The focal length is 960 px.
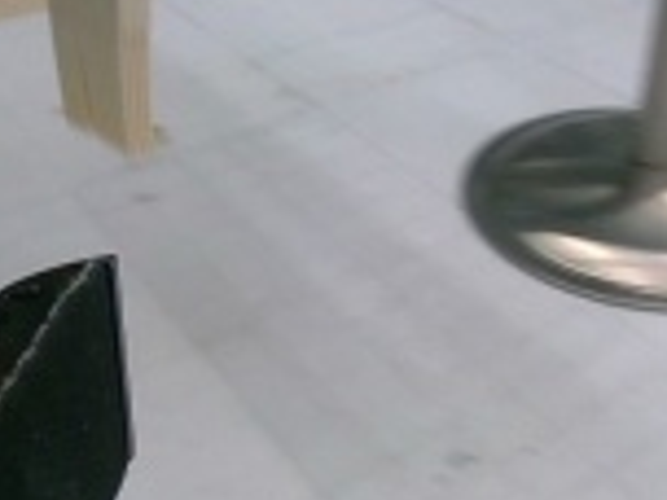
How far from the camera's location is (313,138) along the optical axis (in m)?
0.44

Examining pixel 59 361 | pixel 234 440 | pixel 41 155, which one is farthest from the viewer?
pixel 41 155

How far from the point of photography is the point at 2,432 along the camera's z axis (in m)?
0.07

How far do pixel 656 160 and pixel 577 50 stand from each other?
0.15m

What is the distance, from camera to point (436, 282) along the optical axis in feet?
1.14

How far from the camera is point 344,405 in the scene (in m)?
0.30

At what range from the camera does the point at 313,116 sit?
0.46m

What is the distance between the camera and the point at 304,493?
27.0cm

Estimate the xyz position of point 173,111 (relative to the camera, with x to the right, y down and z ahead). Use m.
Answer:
(-0.077, -0.067, 0.465)

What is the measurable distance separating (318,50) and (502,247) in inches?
8.00

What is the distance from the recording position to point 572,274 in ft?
1.13

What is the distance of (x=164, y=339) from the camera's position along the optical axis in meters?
0.33

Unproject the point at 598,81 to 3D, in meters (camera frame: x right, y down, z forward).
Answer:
(0.133, -0.085, 0.479)

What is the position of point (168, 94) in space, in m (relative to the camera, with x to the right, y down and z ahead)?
(-0.082, -0.077, 0.480)

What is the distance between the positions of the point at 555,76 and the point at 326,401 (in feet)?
0.84

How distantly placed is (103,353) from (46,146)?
14.44 inches

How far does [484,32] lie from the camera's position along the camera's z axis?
0.53 meters

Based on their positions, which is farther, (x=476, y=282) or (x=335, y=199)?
(x=335, y=199)

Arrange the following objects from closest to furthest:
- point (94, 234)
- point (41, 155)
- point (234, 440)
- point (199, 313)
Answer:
1. point (234, 440)
2. point (199, 313)
3. point (94, 234)
4. point (41, 155)

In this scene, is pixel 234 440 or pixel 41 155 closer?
pixel 234 440

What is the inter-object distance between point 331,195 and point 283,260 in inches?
1.95

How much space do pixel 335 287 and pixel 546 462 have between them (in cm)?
10.6

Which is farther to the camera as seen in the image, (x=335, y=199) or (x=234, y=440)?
(x=335, y=199)
